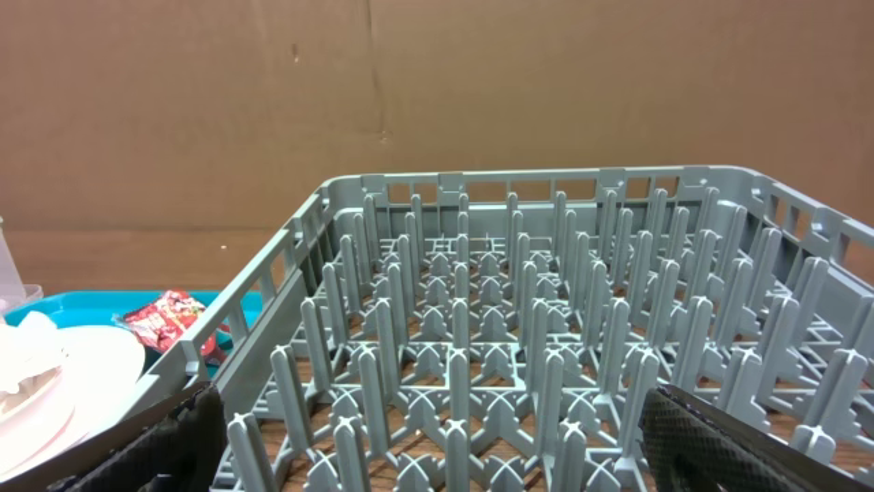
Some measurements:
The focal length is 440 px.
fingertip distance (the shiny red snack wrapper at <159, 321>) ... 40.5 cm
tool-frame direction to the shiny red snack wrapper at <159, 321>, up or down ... down
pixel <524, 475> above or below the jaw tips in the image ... below
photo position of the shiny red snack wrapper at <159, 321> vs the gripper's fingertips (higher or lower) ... higher
